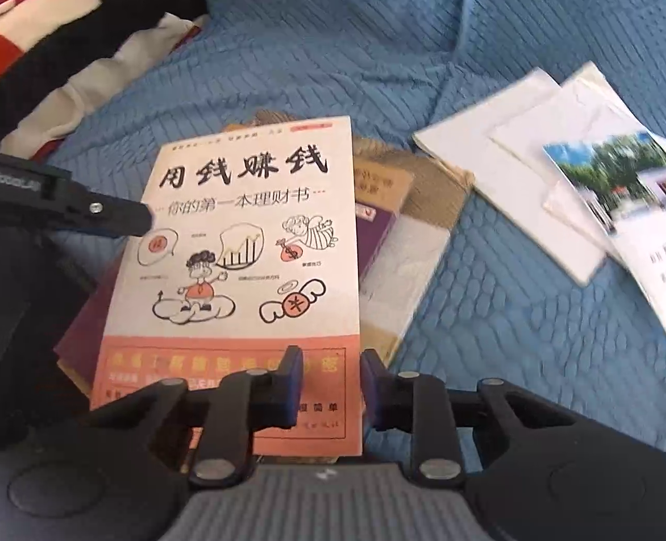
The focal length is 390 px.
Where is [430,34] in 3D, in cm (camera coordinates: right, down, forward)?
(9.6, -23.0, 32.0)

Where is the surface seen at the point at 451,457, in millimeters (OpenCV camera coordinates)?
(20, 32, 59)

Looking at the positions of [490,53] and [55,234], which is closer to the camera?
[55,234]

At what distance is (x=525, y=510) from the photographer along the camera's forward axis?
43 mm

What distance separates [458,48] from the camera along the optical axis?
1.050 ft

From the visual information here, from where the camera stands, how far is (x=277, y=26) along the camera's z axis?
1.270ft

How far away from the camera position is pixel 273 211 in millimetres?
185

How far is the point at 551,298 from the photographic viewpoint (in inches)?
7.88

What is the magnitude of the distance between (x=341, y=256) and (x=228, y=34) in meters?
0.391

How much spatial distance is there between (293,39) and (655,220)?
402 mm

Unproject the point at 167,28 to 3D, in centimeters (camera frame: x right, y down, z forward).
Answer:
(-21.0, -30.9, 39.1)

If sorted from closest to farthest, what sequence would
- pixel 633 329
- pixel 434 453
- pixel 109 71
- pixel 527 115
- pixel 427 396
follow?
pixel 434 453
pixel 427 396
pixel 633 329
pixel 527 115
pixel 109 71

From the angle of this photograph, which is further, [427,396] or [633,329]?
[633,329]

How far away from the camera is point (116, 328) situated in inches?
6.47

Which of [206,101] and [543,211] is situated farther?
[206,101]

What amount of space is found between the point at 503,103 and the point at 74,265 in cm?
37.3

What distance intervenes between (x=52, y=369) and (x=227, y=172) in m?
0.176

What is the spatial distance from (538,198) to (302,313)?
18.6 cm

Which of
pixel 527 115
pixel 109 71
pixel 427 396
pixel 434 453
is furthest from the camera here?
pixel 109 71

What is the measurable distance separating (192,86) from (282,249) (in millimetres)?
278

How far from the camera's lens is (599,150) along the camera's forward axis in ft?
0.848

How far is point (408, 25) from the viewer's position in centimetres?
32.6

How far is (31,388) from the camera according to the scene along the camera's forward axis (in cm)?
19.6
